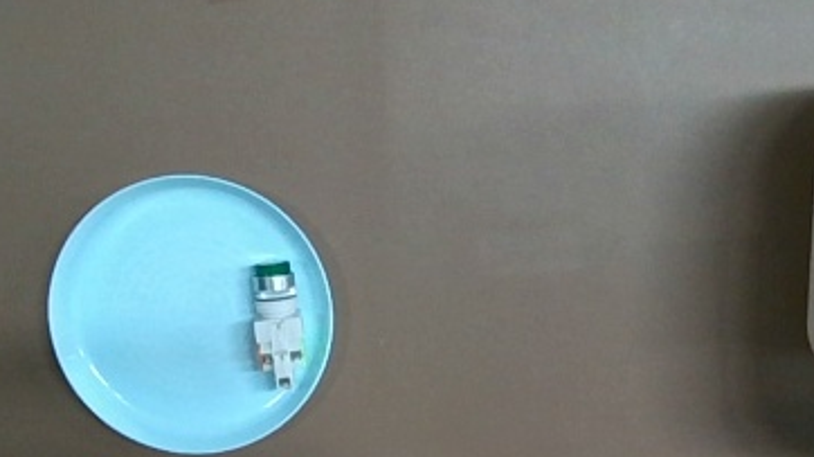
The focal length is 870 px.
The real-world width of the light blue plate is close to 18 centimetres.
